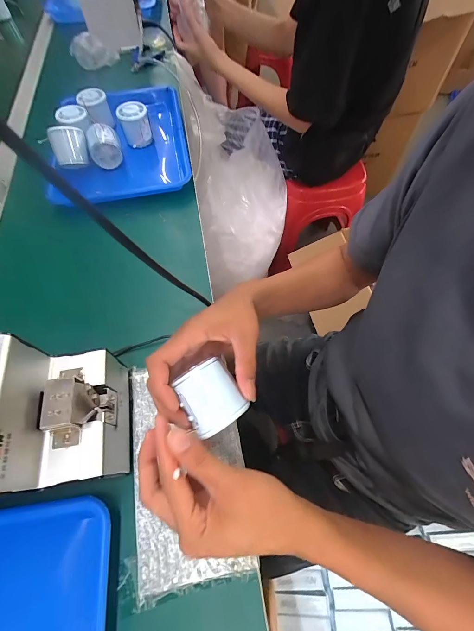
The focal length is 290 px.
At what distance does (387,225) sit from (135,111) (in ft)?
1.646

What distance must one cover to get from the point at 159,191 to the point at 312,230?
1.032 metres

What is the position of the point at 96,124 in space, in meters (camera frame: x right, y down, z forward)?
(-0.252, -0.342, 0.514)

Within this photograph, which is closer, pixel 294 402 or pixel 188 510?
pixel 188 510

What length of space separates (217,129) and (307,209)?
356 mm

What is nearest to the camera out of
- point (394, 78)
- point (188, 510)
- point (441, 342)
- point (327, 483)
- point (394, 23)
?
point (188, 510)

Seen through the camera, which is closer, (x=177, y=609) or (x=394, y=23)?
(x=177, y=609)

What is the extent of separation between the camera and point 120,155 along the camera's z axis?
0.532m

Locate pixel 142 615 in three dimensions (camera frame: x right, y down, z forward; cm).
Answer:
(-8.9, 28.2, 26.9)

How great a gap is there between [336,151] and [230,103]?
2.707ft

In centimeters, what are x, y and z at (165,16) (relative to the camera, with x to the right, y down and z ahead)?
(-19.8, -82.7, 79.2)

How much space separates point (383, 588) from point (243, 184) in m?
0.834

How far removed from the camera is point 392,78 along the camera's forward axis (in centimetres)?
62.8

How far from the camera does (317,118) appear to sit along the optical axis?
637 mm

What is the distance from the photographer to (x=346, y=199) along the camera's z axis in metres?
0.929

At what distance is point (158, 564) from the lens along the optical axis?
0.284 m

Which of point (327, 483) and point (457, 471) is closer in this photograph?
point (457, 471)

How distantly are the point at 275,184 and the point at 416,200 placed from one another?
600 mm

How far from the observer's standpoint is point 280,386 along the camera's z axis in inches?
21.39

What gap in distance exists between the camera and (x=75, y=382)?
273mm

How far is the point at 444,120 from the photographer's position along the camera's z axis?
232 mm

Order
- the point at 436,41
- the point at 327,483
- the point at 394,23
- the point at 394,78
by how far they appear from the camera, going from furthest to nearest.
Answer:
the point at 436,41
the point at 394,78
the point at 394,23
the point at 327,483

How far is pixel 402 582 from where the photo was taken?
234mm
